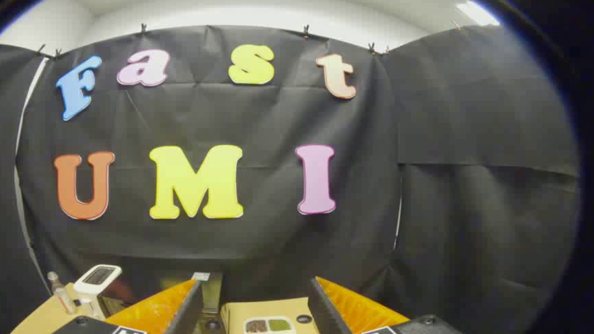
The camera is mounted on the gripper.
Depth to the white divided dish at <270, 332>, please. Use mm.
467 millimeters, roughly.

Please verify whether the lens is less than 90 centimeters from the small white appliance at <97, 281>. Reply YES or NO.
YES

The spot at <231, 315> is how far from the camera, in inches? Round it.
Somewhere near 22 inches.

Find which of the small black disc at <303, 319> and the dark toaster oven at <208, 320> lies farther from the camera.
the small black disc

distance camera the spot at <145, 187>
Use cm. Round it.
The camera is 66 centimeters from the spot at <145, 187>.

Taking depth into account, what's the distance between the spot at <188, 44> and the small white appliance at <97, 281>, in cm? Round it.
116 centimeters or so.

